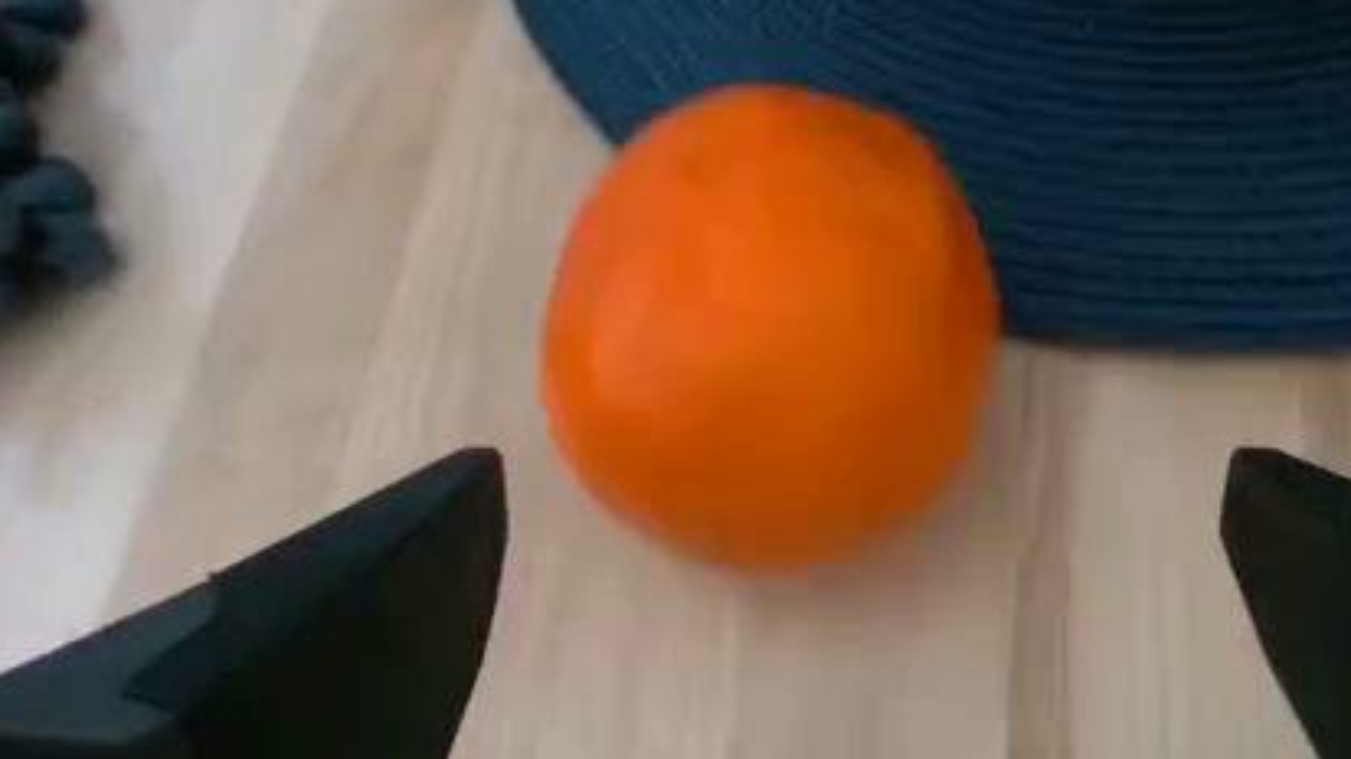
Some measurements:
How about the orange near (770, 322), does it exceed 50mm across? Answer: Yes
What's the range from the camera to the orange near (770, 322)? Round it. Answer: 15cm or so.
